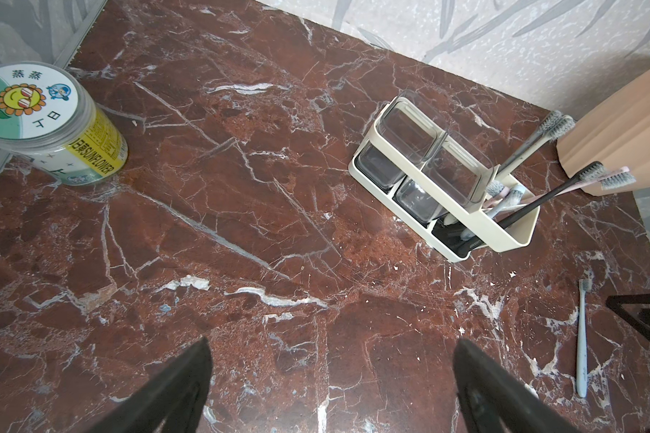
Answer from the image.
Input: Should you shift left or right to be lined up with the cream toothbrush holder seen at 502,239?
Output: Right.
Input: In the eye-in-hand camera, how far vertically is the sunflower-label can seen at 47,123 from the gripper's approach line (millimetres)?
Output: Up: 59 mm.
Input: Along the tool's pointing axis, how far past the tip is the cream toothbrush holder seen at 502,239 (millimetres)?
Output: 184 mm.
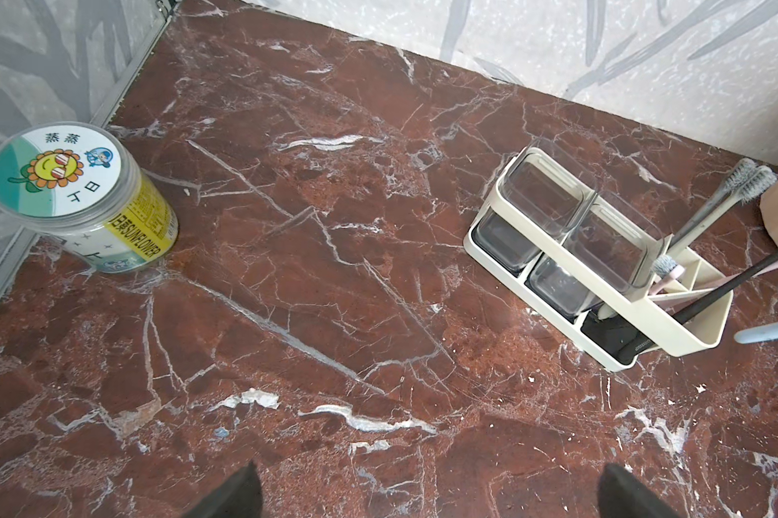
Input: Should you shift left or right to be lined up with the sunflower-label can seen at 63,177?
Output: Left.
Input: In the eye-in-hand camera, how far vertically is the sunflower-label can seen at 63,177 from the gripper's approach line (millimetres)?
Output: Up: 48 mm.
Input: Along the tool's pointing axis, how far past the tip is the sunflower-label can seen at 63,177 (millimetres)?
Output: 187 mm.
